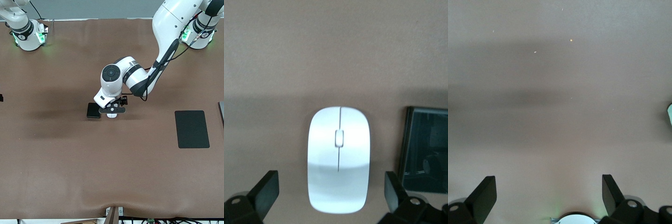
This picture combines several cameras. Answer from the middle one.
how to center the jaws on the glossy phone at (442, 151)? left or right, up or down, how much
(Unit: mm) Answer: right by 103 millimeters / up by 27 millimeters
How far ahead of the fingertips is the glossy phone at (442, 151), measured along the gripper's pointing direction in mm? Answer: approx. 6 millimeters
